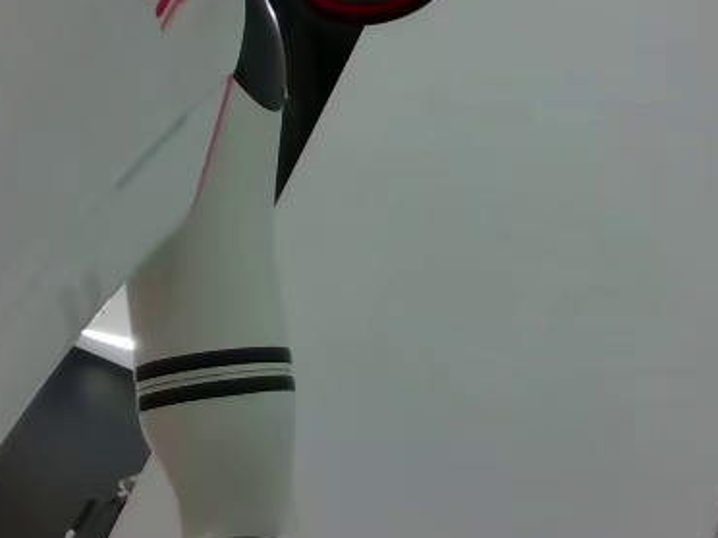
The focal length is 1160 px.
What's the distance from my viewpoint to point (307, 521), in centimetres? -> 84.5 centimetres
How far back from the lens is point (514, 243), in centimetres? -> 89.2 centimetres
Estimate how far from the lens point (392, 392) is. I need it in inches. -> 34.1 inches
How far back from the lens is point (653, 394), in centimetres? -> 85.6 centimetres
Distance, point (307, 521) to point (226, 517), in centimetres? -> 35.8 centimetres
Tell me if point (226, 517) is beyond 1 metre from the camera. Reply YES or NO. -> NO
